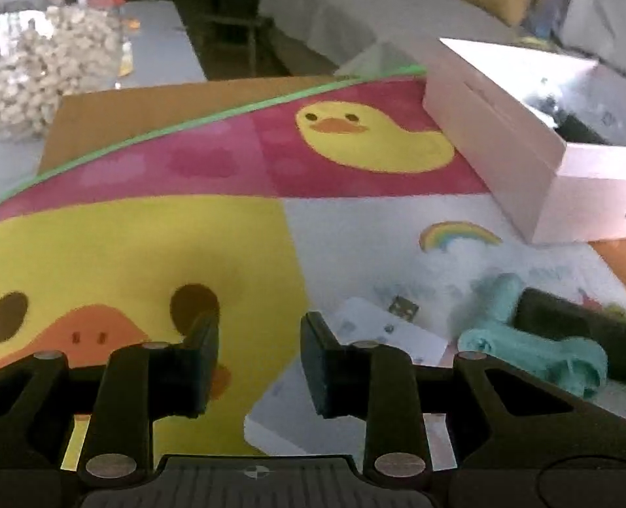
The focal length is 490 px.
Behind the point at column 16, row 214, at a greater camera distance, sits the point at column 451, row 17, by 36.0 in.
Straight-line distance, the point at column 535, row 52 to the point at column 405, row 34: 26.9 in.
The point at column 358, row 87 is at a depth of 17.5 in.
